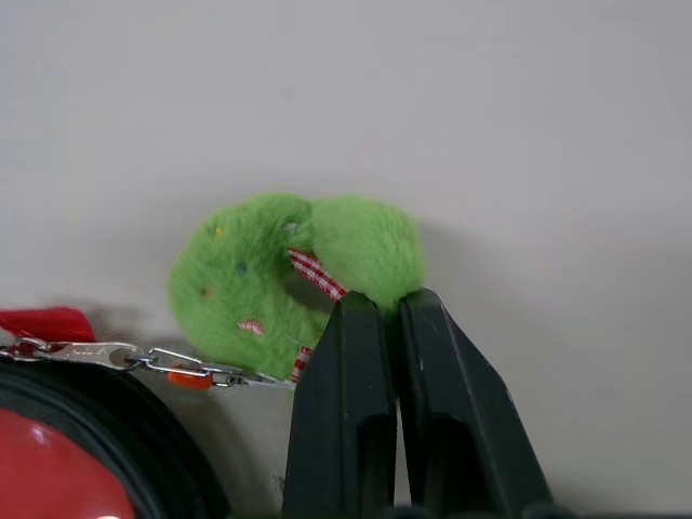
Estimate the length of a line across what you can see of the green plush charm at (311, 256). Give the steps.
Real span ≈ 5.7 cm
Opposite edges: (188, 338), (388, 205)
Apparent span = √((388 - 188)² + (338 - 205)²) = 240 px
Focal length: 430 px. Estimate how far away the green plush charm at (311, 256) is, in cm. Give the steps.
Depth = focal length × real span / apparent span = 430 × 5.7 / 240 = 10.2 cm
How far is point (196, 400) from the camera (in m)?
0.12
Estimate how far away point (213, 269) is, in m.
0.10
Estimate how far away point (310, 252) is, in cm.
10.4
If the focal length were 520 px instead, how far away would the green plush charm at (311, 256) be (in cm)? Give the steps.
Depth = focal length × real span / apparent span = 520 × 5.7 / 240 = 12.3 cm
